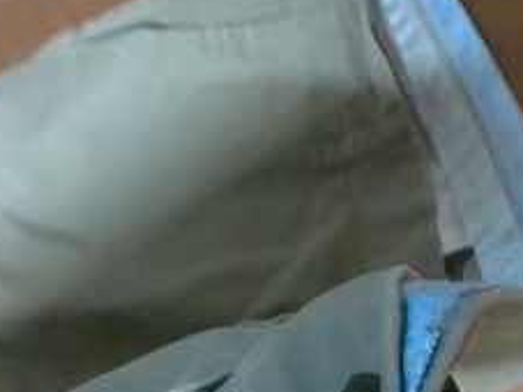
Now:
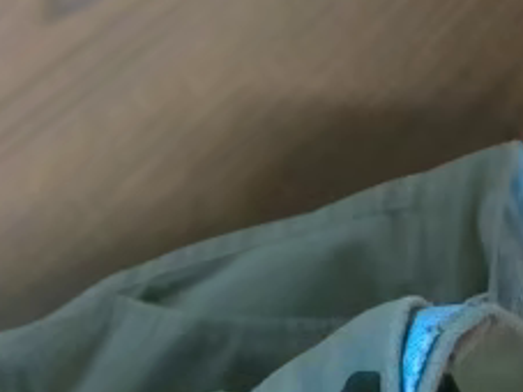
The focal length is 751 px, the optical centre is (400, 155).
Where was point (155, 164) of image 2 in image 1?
out of view
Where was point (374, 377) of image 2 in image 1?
on the gripper
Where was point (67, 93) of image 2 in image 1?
out of view
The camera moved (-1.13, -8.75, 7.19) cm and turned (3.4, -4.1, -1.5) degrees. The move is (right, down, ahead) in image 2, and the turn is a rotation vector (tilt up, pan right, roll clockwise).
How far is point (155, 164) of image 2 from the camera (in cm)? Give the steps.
Match in image 1: out of view, so can't triangulate
Depth ≈ 35.1 cm
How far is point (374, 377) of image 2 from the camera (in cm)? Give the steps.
Match in image 1: it moves with the camera, so can't triangulate
Depth ≈ 8.9 cm
